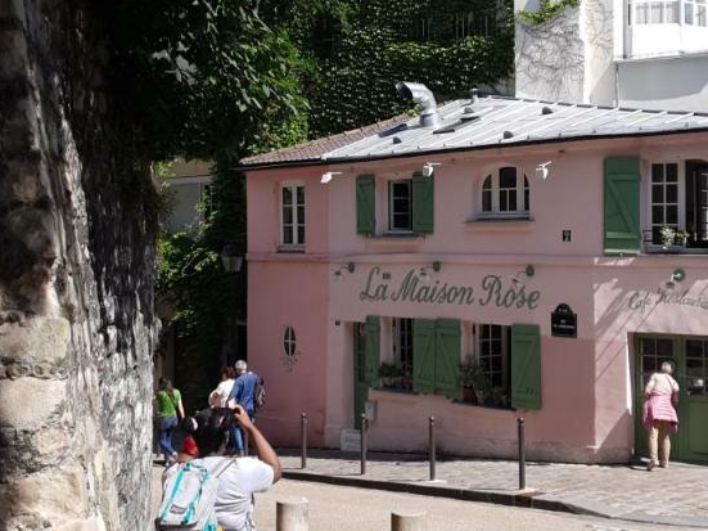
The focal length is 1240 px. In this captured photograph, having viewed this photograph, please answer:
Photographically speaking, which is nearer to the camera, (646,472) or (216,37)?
(216,37)

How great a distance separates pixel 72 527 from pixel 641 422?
50.0 feet

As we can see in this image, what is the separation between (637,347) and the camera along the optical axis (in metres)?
18.8

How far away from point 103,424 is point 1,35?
2255mm

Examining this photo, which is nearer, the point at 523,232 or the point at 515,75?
the point at 523,232

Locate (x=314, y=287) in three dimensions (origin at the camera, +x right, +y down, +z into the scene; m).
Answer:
(-0.74, 0.41, 23.49)

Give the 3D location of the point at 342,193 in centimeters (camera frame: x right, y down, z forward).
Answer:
(-21, -134, 2290)

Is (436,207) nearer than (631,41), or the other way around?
(436,207)

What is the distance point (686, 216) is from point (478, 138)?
4240 millimetres

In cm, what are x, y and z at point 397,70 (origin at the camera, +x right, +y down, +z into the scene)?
(103, -459, 2891)

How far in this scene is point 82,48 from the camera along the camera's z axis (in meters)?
6.06

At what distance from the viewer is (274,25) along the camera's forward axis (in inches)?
309

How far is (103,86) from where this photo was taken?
6.65 meters

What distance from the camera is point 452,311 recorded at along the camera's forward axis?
825 inches

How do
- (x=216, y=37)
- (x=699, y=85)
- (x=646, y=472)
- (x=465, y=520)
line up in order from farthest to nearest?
(x=699, y=85), (x=646, y=472), (x=465, y=520), (x=216, y=37)

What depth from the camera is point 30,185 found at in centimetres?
454

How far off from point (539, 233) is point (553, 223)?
30 centimetres

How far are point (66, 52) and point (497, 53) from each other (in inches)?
923

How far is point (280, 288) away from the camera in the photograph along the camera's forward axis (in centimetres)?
2419

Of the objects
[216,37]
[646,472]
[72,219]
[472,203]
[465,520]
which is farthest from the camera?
[472,203]

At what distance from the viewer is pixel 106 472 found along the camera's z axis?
219 inches

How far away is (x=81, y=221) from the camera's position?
5.45 metres

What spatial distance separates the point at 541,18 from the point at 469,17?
1.91 m
